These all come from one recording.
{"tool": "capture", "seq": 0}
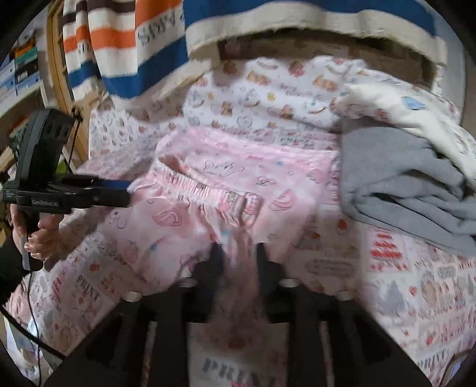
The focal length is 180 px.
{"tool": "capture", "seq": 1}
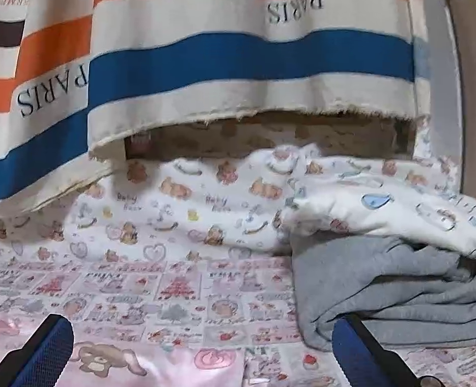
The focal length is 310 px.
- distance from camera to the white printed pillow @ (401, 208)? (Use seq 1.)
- 267 mm
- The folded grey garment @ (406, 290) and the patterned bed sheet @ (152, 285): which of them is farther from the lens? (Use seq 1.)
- the patterned bed sheet
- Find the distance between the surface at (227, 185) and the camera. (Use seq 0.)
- 203 mm
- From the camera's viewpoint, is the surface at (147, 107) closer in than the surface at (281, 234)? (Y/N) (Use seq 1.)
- Y
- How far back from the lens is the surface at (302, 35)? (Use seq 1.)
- 417 mm
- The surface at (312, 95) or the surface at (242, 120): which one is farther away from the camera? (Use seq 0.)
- the surface at (242, 120)
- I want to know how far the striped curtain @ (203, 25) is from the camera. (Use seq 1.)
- 343 mm
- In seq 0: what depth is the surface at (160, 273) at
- 137 mm
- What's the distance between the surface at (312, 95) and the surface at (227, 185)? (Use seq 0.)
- 251 mm
